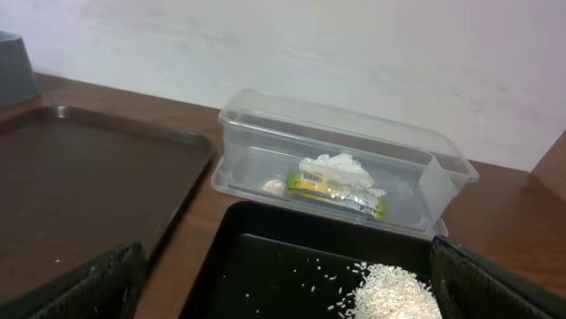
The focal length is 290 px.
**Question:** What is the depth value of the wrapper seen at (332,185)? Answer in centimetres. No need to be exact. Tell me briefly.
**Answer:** Estimated at 39cm.

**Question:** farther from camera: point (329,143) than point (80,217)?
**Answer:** yes

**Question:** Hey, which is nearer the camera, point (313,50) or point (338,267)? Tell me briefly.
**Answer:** Point (338,267).

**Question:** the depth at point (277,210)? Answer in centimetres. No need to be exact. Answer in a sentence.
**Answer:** The camera is 31cm from point (277,210).

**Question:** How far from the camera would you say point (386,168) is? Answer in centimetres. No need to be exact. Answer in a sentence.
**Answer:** That's 37cm.

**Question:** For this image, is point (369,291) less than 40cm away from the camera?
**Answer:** yes

